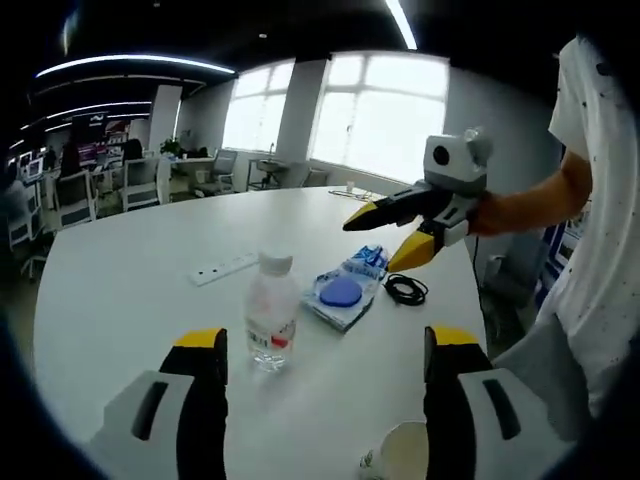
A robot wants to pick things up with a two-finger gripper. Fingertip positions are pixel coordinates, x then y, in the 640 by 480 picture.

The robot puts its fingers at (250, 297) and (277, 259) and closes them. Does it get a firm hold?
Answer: Yes

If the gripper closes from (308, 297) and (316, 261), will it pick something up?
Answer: No

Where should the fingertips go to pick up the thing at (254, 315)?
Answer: [[236, 271], [311, 291]]

